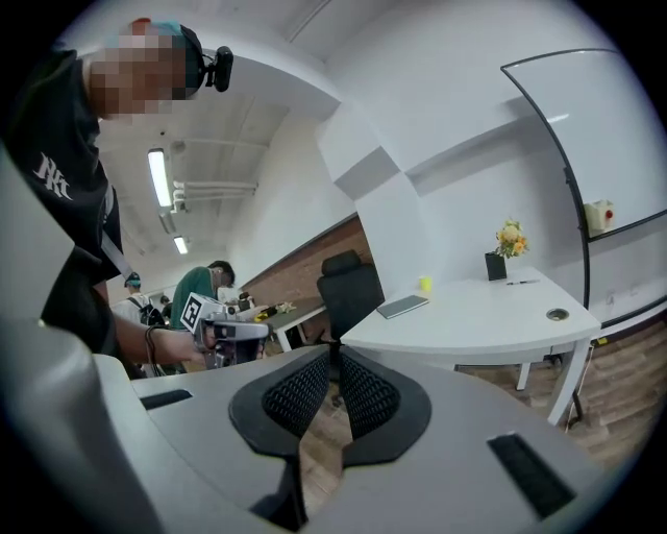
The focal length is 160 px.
* **the desk seen at 470,312 z-depth:** 41.9 cm.
* **line length the point at 366,397 to the desk seen at 470,312:** 55.6 cm.
* **the point at 356,149 depth value:** 81.5 cm.
* **the point at 230,336 distance from viewpoint:** 22.7 cm.
* **distance the point at 253,260 to the point at 230,336:** 306.7 cm.
* **3D dist the point at 356,149 to the point at 367,252:** 81.0 cm.
* **viewer distance to the point at 278,215:** 195.0 cm.
